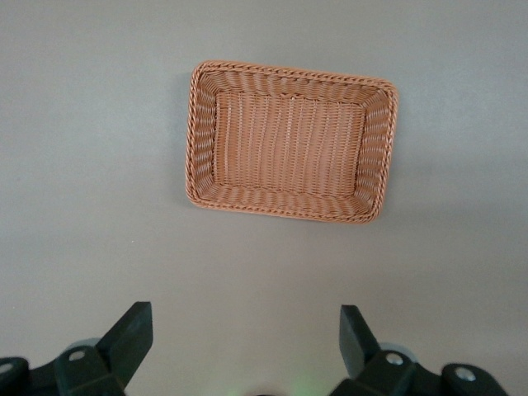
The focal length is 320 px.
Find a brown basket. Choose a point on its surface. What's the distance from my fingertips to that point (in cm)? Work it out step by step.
Where the fingertips would meet: at (246, 322), depth ≈ 16.4 cm
Brown basket: at (201, 132), depth ≈ 56.2 cm
Forward = object depth - fingertip depth = 56.2 - 16.4 = 39.8 cm
Right of the fingertips ≈ -10.4 cm
Down from the fingertips ≈ -18.4 cm
Total distance = √(forward² + right² + down²) = √(39.8² + (-10.4)² + (-18.4)²) = 45.1 cm
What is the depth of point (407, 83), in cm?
58.0
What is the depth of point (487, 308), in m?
0.66
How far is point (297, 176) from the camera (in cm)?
61.1
